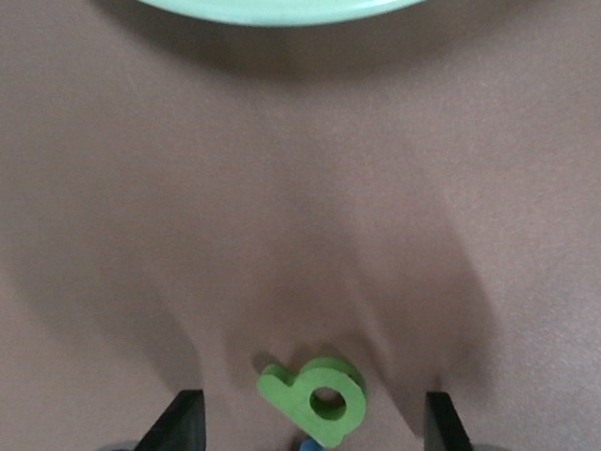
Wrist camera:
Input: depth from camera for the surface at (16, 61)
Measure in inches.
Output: 6.3 inches.
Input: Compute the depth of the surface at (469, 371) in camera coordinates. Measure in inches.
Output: 5.6 inches.
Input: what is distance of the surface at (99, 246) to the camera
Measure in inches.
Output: 6.4 inches.
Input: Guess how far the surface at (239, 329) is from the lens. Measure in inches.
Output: 6.2 inches.
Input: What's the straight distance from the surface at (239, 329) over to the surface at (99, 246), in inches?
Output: 2.1 inches.
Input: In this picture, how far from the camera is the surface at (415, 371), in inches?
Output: 5.7 inches.
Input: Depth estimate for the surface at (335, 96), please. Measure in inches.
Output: 5.5 inches.
